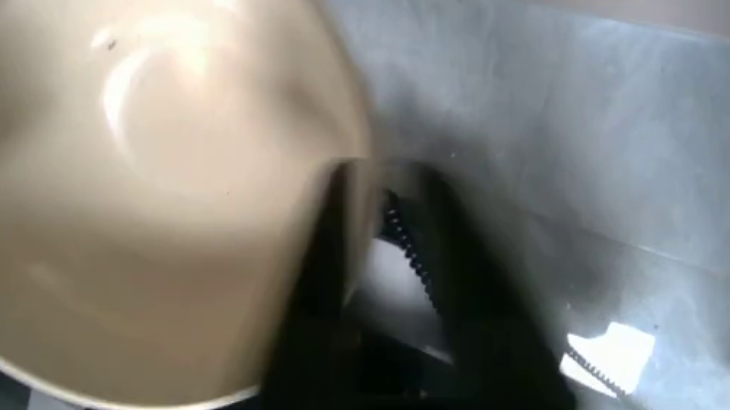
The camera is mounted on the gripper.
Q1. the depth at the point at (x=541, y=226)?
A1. ~68.4 cm

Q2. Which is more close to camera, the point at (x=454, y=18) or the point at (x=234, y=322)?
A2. the point at (x=234, y=322)

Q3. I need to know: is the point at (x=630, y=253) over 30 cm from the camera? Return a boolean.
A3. true

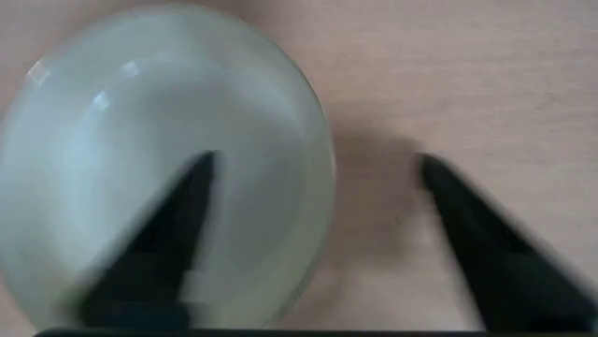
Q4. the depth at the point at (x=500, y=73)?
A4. ~13.3 cm

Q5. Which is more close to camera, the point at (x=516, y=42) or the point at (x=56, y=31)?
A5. the point at (x=516, y=42)

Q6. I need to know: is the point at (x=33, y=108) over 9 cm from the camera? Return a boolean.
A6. true

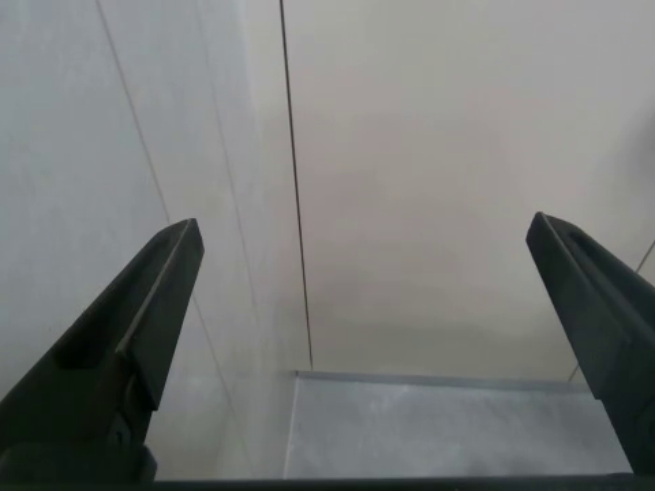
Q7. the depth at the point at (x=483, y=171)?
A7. ~42.3 cm

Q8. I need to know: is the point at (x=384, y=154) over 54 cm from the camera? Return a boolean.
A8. false

